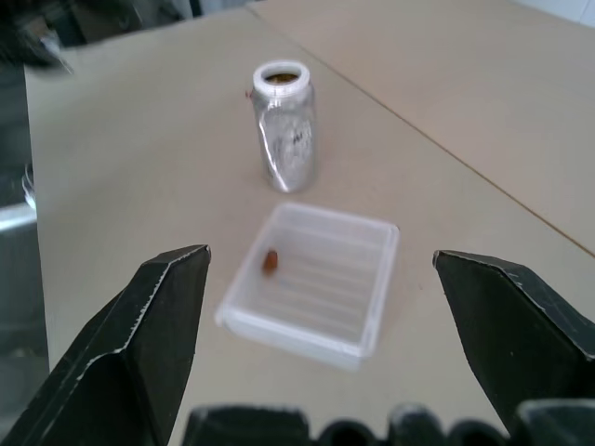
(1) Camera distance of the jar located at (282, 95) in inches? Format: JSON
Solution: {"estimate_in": 11.6}
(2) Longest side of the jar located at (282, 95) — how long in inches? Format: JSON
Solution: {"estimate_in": 4.6}
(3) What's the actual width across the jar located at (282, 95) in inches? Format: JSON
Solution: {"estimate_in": 2.0}
